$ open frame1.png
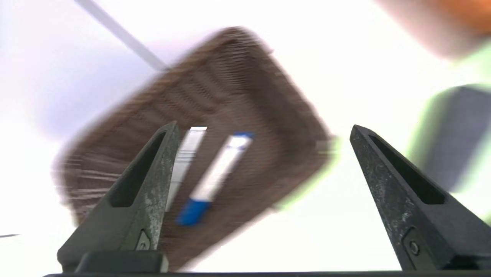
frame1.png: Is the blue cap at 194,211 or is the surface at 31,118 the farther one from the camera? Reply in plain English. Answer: My answer is the surface at 31,118.
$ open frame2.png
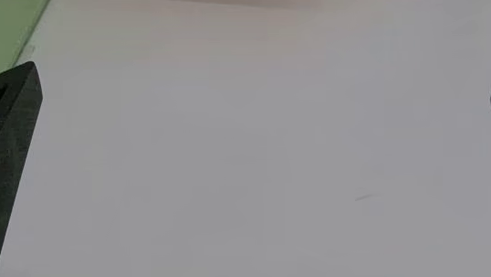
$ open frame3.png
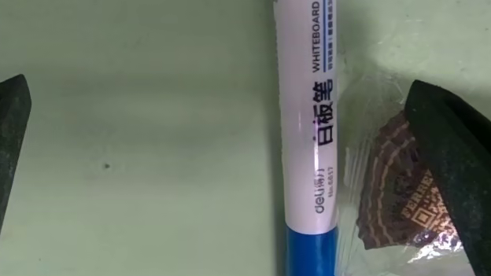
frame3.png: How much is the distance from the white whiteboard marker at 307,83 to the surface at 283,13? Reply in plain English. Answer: ~0.8in
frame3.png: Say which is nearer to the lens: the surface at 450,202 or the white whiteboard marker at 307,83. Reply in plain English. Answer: The nearer one is the surface at 450,202.
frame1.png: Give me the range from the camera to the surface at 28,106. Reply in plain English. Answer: The camera is 19.5in from the surface at 28,106.
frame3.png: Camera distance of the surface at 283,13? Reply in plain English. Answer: The depth is 5.2in.
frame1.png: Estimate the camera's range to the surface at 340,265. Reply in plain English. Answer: Depth: 11.7in.
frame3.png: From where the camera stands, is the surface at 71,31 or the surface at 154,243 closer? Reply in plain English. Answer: I'd say the surface at 71,31.
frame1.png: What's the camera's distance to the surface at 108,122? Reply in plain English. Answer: 11.7in, roughly.
